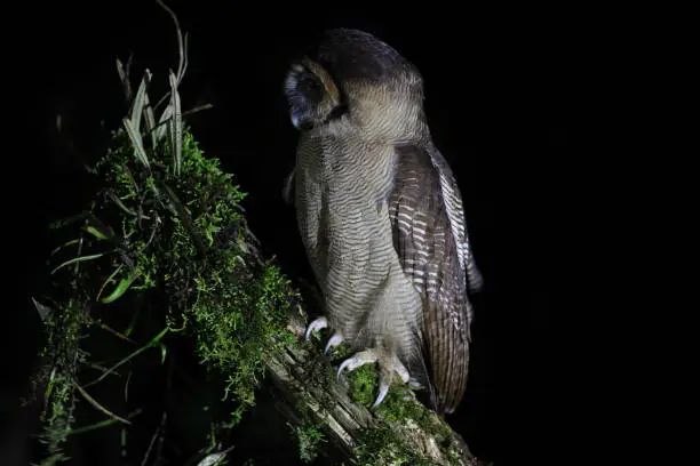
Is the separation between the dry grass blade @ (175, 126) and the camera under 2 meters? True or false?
true

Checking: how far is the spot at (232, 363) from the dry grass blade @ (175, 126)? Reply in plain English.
I'd say 0.288 meters.

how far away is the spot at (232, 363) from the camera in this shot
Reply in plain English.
About 1.124 meters from the camera.

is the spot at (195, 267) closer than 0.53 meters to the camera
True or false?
false

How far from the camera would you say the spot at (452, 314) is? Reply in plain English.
Close to 1.226 meters.

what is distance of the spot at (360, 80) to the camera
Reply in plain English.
About 1.136 meters.

